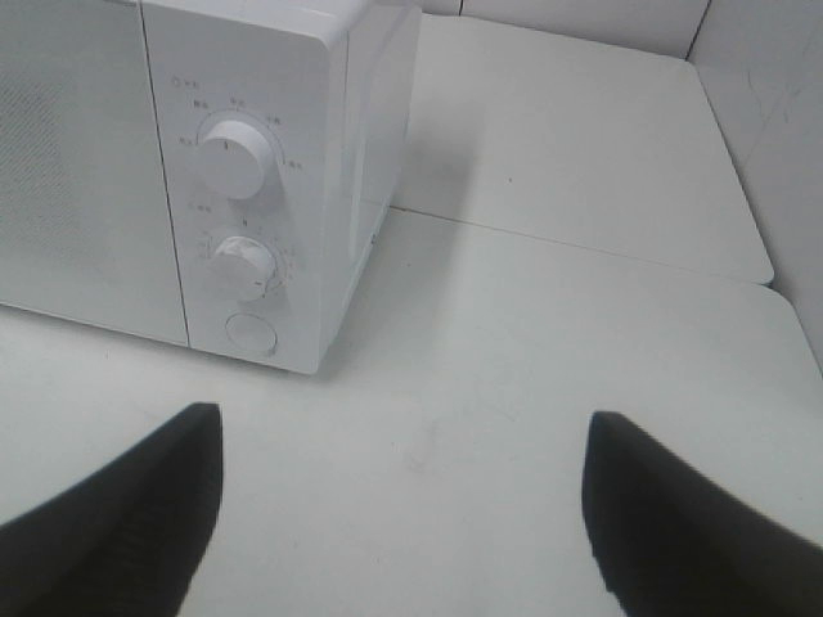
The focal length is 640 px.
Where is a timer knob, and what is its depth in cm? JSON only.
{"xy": [235, 154], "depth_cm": 32.1}
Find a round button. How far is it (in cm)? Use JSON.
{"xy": [250, 333], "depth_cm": 42.7}
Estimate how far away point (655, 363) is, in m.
0.49
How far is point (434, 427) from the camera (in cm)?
43.2
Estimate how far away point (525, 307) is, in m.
0.53
